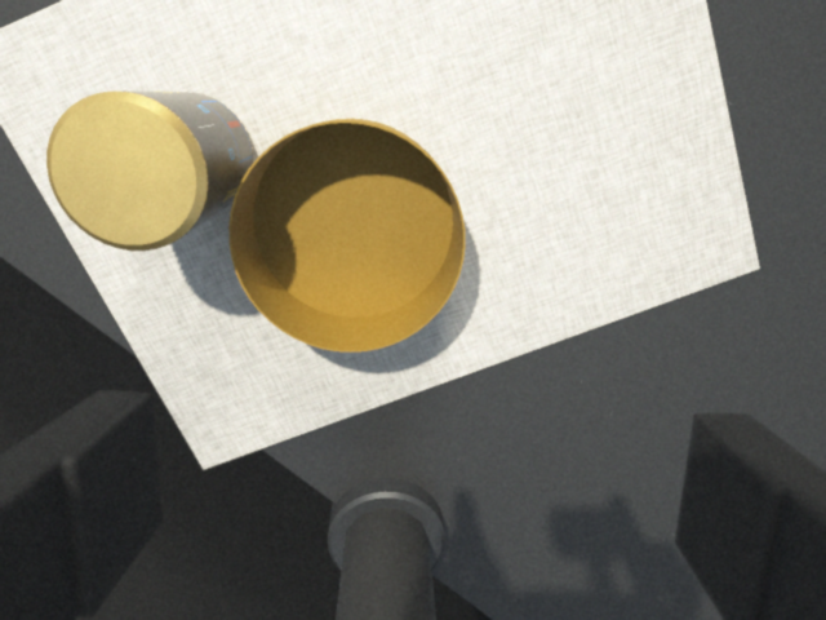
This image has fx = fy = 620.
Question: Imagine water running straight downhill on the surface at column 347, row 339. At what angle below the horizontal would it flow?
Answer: 89°.

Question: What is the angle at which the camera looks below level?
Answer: 71°.

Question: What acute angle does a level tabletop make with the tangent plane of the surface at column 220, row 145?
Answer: 90°.

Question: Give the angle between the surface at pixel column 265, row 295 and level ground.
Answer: 89°.

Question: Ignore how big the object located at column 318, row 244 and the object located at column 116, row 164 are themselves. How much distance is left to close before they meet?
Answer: 4 mm.

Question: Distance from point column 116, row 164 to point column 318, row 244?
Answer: 146 mm.

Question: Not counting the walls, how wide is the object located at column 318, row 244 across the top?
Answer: 132 mm.

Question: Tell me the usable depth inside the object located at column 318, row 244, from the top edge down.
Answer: 56 mm.

